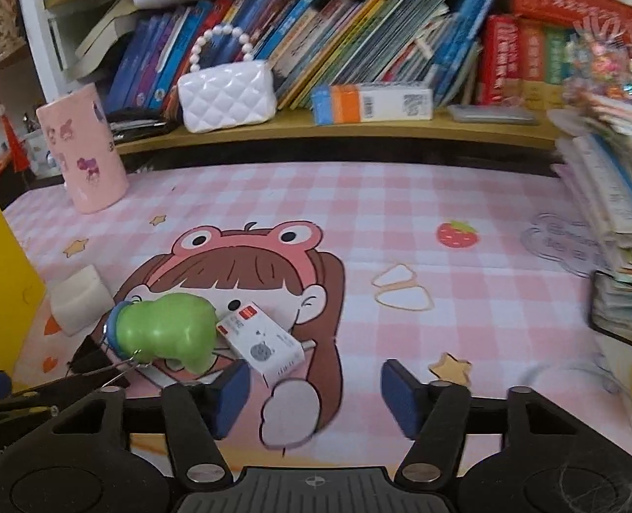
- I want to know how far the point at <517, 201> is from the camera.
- 33.1 cm.
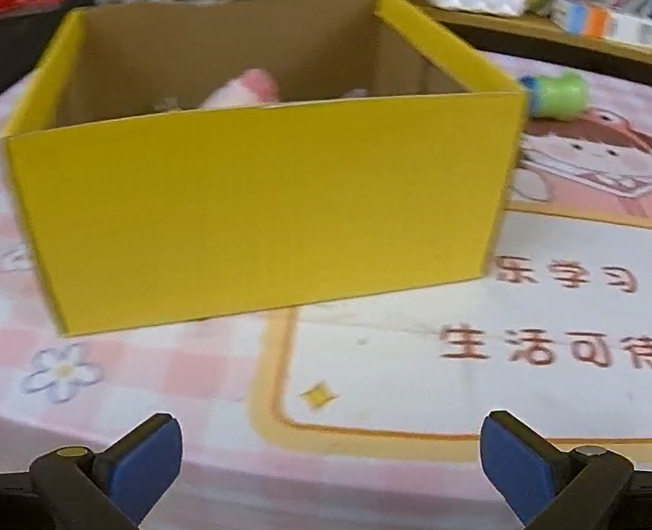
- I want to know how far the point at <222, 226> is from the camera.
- 25.0 cm.
